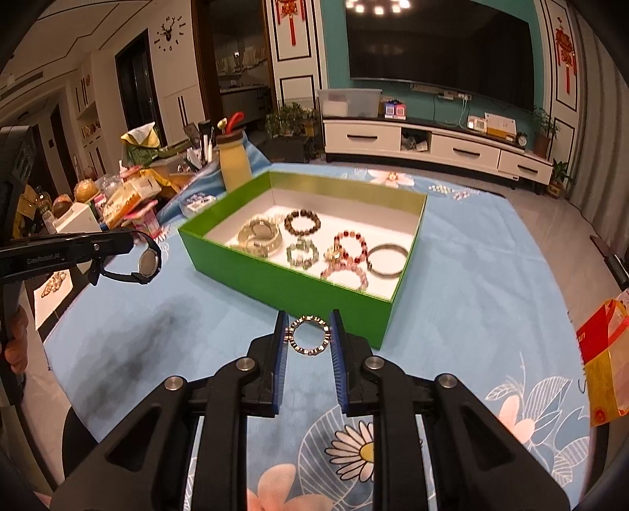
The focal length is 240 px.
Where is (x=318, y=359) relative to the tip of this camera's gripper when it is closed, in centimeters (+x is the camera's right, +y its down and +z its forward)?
(0.6, 6.1, 8.5)

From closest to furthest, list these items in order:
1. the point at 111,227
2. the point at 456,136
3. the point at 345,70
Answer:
the point at 111,227
the point at 456,136
the point at 345,70

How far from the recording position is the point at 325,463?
0.449 feet

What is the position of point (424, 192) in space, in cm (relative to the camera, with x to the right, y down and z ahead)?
(24.3, -13.4, 46.4)

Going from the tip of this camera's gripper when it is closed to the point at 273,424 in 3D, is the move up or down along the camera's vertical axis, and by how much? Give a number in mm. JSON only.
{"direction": "down", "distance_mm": 105}

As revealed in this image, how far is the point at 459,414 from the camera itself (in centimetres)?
4.8

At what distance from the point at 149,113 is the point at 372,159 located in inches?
127.42

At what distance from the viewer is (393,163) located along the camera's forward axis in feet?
5.77

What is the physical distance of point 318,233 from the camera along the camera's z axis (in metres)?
0.37

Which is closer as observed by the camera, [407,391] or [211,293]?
[407,391]

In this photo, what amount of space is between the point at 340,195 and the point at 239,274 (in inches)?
7.99

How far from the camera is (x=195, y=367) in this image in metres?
0.21

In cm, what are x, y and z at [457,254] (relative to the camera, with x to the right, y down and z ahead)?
(21.3, -0.2, 30.6)

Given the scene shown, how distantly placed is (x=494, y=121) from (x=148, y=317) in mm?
2420

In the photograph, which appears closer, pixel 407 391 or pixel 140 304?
pixel 407 391

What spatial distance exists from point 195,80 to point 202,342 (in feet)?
9.46

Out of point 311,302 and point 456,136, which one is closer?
point 311,302

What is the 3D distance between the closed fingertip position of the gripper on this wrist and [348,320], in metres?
0.09

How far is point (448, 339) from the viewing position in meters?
0.21

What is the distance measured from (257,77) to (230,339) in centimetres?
433.7

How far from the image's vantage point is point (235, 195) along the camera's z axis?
361 millimetres

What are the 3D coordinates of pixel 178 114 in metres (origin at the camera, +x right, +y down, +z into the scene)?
(-1.617, -1.728, 2.255)

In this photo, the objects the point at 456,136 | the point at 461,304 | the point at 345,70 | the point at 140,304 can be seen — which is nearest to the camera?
the point at 461,304

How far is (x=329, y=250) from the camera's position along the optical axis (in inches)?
13.10

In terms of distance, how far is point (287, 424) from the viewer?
0.17 metres

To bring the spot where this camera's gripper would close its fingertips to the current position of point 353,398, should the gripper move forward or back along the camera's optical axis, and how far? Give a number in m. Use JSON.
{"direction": "back", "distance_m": 0.064}

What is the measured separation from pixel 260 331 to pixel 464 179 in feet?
6.40
